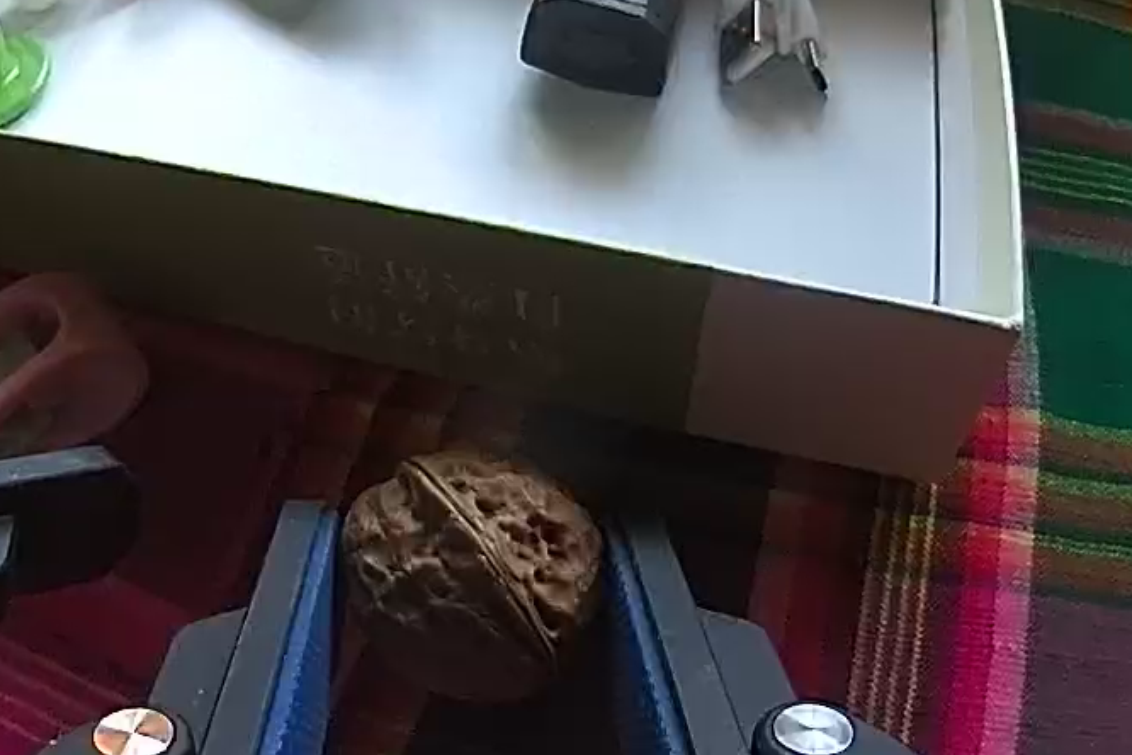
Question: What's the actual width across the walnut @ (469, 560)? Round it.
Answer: About 0.03 m.

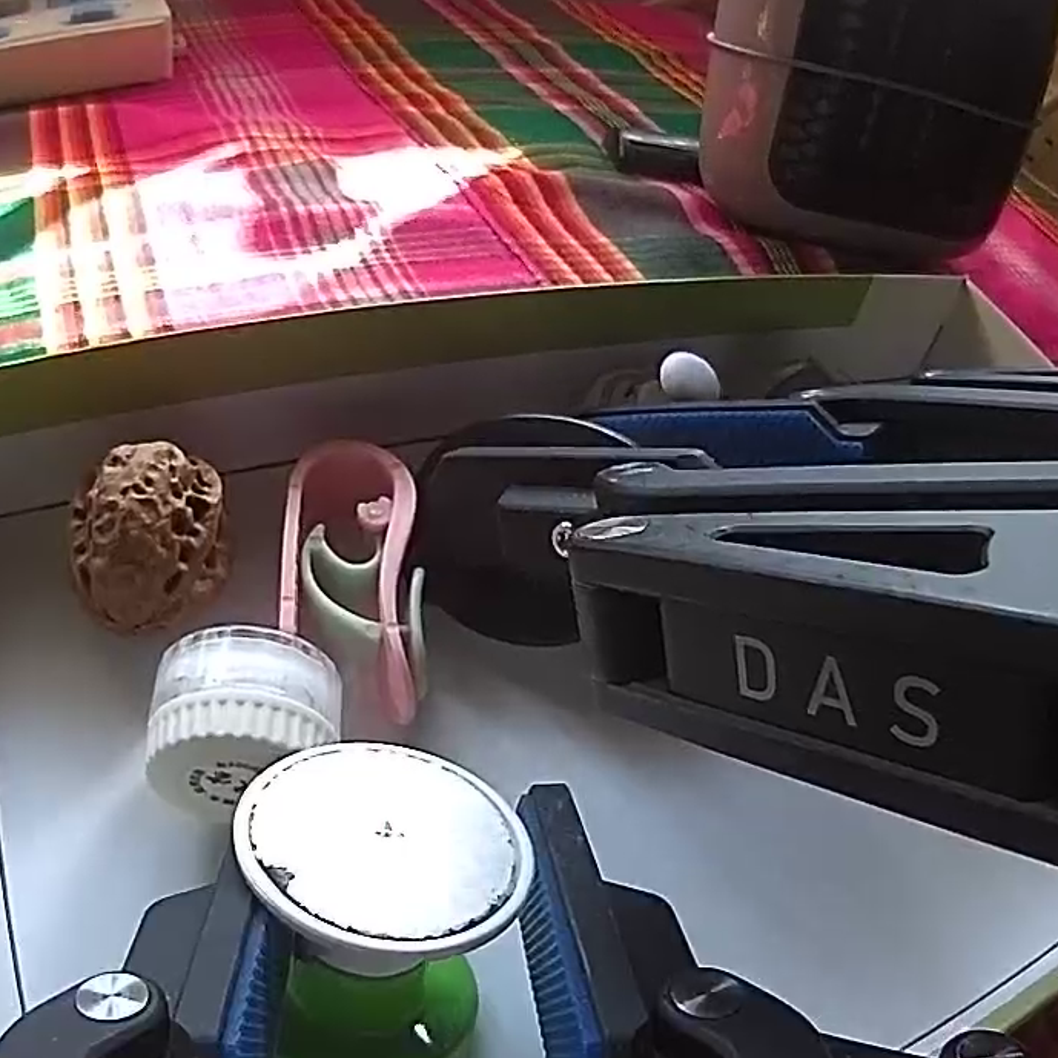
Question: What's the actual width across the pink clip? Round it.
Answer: About 0.02 m.

